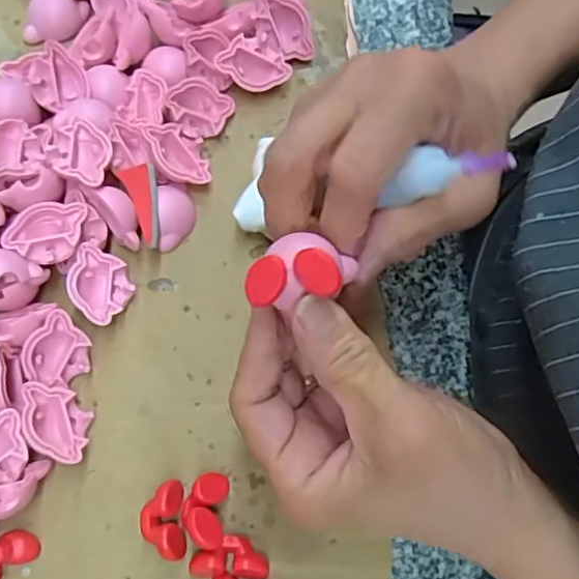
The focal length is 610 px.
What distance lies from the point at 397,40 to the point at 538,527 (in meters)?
0.264

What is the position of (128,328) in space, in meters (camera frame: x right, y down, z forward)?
(-0.075, 0.019, 0.286)

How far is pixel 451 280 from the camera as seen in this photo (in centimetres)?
29.9

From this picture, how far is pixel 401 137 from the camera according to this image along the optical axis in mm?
209

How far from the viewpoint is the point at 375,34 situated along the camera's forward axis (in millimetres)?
352

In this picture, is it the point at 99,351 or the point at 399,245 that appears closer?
the point at 399,245

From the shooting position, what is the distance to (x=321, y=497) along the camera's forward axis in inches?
8.31

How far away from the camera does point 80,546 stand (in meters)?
0.252

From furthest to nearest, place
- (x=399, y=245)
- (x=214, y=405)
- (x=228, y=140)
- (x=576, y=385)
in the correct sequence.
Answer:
(x=228, y=140), (x=214, y=405), (x=399, y=245), (x=576, y=385)

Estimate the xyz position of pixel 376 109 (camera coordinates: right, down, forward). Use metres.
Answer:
(0.030, -0.061, 0.212)

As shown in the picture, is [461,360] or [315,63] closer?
[461,360]

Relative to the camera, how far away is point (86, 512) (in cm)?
25.7

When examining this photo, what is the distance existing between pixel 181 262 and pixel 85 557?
13.8 centimetres

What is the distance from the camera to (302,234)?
0.715ft

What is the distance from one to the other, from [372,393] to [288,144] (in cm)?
8.8

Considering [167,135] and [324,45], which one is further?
[324,45]

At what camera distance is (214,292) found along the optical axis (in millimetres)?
293

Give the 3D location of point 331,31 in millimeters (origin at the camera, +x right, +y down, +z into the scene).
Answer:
(23, -143, 348)

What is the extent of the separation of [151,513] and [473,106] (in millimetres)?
202

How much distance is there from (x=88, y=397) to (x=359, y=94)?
0.173 meters

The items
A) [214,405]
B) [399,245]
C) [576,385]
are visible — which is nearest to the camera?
[576,385]

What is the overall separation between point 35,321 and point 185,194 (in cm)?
9.2

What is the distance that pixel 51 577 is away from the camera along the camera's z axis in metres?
0.247
